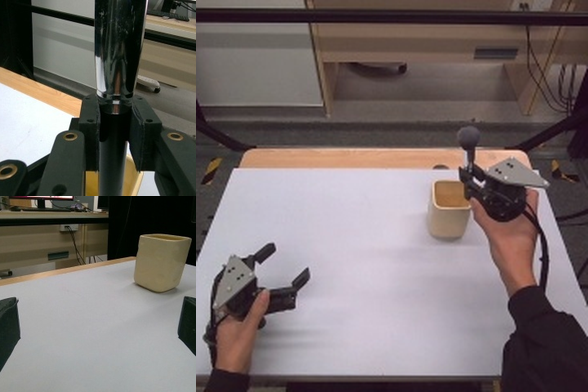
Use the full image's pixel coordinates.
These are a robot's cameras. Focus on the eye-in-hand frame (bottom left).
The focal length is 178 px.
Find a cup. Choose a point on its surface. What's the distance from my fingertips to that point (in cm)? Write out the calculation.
Where the fingertips would meet: at (94, 305), depth ~ 11.4 cm
Cup: at (162, 260), depth ~ 34.2 cm
Forward = object depth - fingertip depth = 34.2 - 11.4 = 22.8 cm
Right of the fingertips ~ 15.0 cm
Down from the fingertips ~ -7.2 cm
Distance = sqrt(forward**2 + right**2 + down**2) = sqrt(22.8**2 + 15.0**2 + (-7.2)**2) = 28.2 cm
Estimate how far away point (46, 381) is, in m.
0.18
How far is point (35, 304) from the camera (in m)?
0.32
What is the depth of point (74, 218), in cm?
120.9
